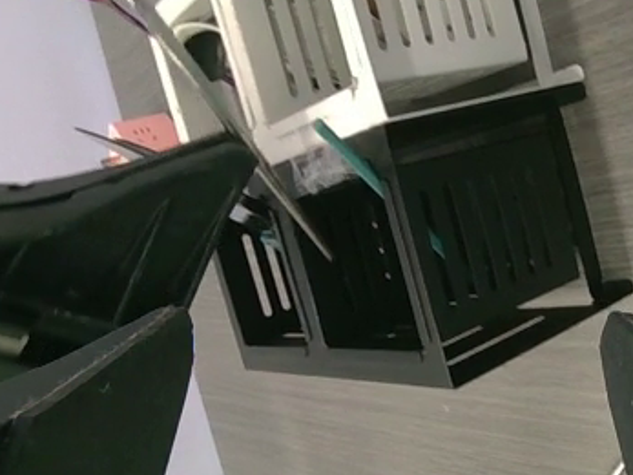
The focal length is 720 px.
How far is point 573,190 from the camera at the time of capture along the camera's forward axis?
1.153ft

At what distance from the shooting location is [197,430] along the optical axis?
91.3 cm

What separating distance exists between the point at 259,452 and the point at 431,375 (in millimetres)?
551

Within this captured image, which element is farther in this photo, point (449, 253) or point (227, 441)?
point (227, 441)

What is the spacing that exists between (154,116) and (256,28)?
1.387ft

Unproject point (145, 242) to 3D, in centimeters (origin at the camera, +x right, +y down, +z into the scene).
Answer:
(-6.1, 0.2, 26.6)

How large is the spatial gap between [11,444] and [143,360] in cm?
4.0

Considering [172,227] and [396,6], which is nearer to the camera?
[172,227]

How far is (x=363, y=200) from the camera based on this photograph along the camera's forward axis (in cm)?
36.6

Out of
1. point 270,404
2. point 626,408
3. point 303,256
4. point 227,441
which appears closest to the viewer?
point 626,408

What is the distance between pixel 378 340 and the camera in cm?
33.0

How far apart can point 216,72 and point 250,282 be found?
123 mm

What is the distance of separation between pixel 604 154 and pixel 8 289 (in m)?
0.265

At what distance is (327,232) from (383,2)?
4.58 inches

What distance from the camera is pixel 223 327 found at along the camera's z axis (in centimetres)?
78.7

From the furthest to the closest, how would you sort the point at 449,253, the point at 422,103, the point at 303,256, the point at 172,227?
1. the point at 303,256
2. the point at 422,103
3. the point at 449,253
4. the point at 172,227

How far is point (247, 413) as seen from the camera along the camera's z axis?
797 mm

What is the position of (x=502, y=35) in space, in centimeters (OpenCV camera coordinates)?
(8.7, -9.4, 32.5)

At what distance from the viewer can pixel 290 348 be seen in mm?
379

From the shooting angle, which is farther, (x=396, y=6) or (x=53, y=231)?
(x=396, y=6)

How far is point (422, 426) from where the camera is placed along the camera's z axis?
1.727 feet

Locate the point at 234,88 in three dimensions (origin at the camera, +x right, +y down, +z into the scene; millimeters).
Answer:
(-47, -88, 430)

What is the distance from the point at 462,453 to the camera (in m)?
0.494
